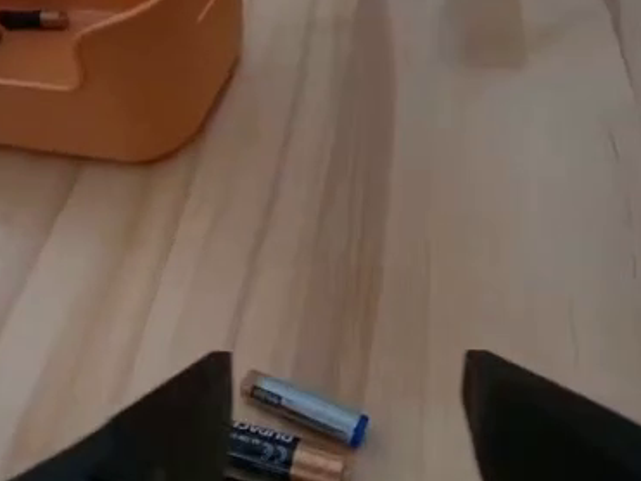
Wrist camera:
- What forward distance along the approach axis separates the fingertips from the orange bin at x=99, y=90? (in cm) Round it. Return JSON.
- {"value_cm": 14}
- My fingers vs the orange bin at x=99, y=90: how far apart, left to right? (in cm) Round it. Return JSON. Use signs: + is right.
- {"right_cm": -9}
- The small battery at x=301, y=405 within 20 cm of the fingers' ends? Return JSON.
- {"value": true}
